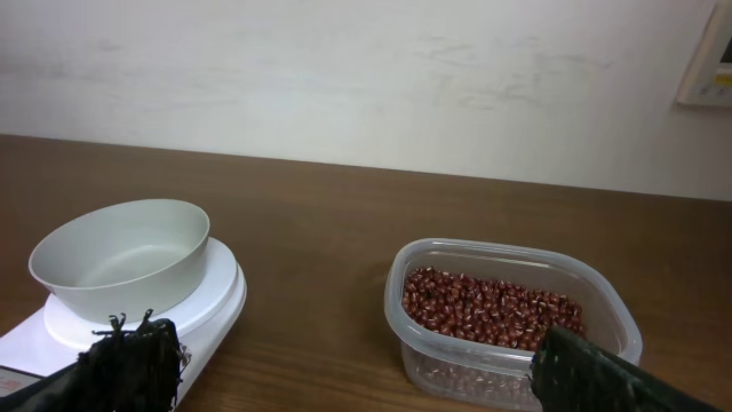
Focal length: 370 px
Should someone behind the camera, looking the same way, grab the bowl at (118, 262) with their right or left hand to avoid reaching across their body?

Left

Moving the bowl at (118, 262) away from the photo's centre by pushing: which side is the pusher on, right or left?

Right

